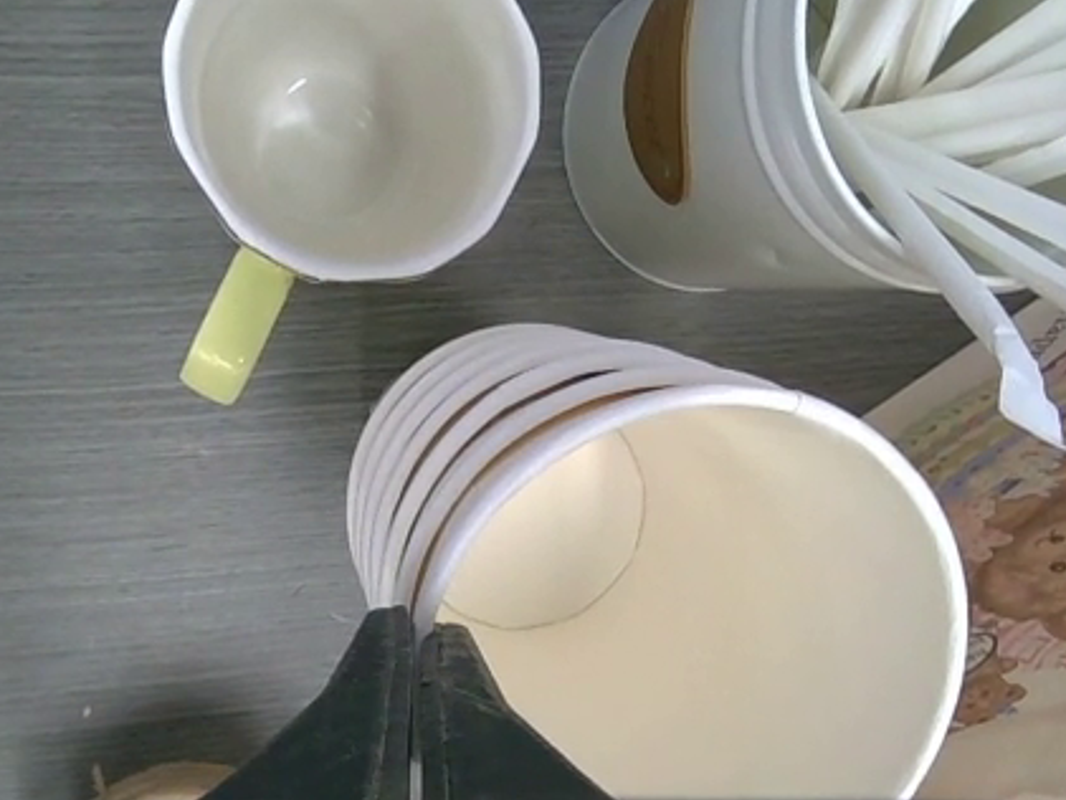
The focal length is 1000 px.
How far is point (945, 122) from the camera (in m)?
0.244
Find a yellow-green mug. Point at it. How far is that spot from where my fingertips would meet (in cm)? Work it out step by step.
Where the fingertips would meet: pixel (415, 640), depth ≈ 14.9 cm
Yellow-green mug: pixel (348, 59), depth ≈ 30.3 cm
Forward = object depth - fingertip depth = 30.3 - 14.9 = 15.4 cm
Right of the fingertips ≈ -2.4 cm
Down from the fingertips ≈ -16.0 cm
Distance = √(forward² + right² + down²) = √(15.4² + (-2.4)² + (-16.0)²) = 22.3 cm
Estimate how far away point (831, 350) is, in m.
0.369
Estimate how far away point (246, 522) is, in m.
0.346
